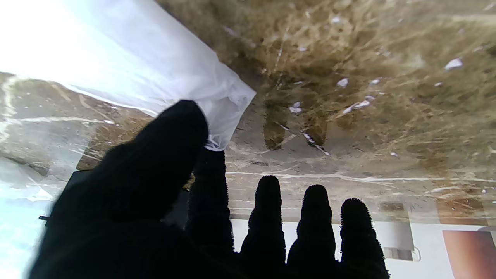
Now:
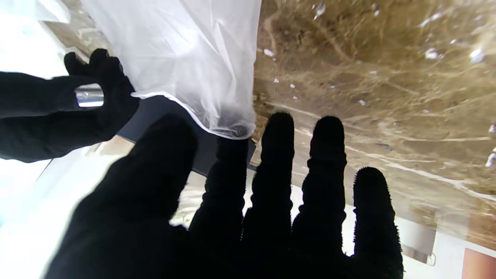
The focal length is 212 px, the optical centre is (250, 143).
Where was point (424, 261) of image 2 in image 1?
[410, 258]
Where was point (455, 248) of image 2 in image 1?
[433, 234]
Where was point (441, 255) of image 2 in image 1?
[423, 247]
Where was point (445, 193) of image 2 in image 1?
[349, 188]
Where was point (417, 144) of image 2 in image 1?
[271, 156]
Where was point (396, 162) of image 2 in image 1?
[284, 174]
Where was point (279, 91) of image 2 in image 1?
hidden
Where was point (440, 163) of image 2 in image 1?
[304, 165]
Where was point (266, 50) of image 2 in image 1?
[107, 121]
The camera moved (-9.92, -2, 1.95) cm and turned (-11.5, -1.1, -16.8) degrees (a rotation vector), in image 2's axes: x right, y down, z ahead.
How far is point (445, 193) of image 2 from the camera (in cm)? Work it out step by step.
Same point in image 1: (349, 188)
Lens distortion: small
Corrected for the turn = (349, 188) rotated by (11.5, 1.1, 16.8) degrees = (340, 172)
Shift in x = 340 − 445 = -105 px
Pixels from centre = 340 − 250 = 90 px
Depth = (focal length × move right − pixels from centre × move ahead) ÷ shift = (212 × (-9.92) − 90 × 1.95) ÷ (-105) = (-2103.04 − 175.5) ÷ (-105) = -2278.54 ÷ (-105) = 21.7 cm
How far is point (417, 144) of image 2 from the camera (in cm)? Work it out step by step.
Same point in image 1: (271, 156)
Lens distortion: small
Corrected for the turn = (271, 156) rotated by (11.5, 1.1, 16.8) degrees = (277, 120)
Shift in x = 277 − 417 = -140 px
Pixels from centre = 277 − 250 = 27 px
Depth = (focal length × move right − pixels from centre × move ahead) ÷ shift = (212 × (-9.92) − 27 × 1.95) ÷ (-140) = (-2103.04 − 52.65) ÷ (-140) = -2155.69 ÷ (-140) = 15.4 cm
